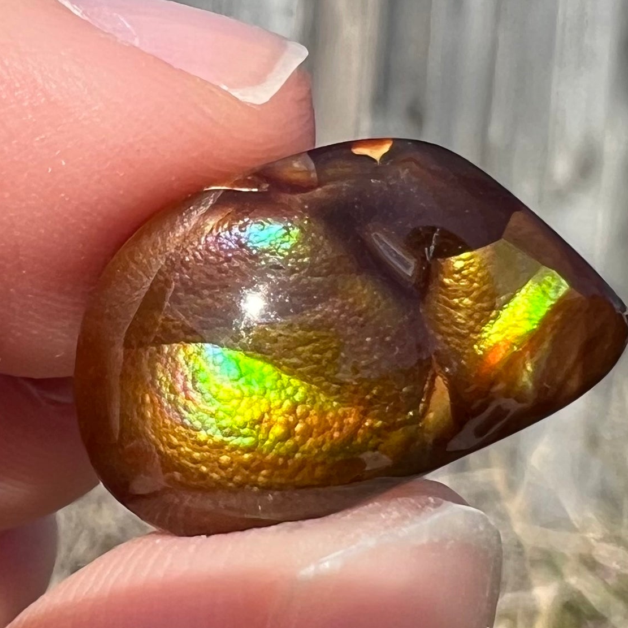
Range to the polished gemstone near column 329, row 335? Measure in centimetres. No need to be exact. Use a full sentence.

The camera is separated from the polished gemstone near column 329, row 335 by 5 cm.

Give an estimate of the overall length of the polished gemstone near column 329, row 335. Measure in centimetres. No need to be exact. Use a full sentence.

The actual length of the polished gemstone near column 329, row 335 is close to 2 cm.

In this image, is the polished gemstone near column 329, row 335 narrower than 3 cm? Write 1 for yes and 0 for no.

1

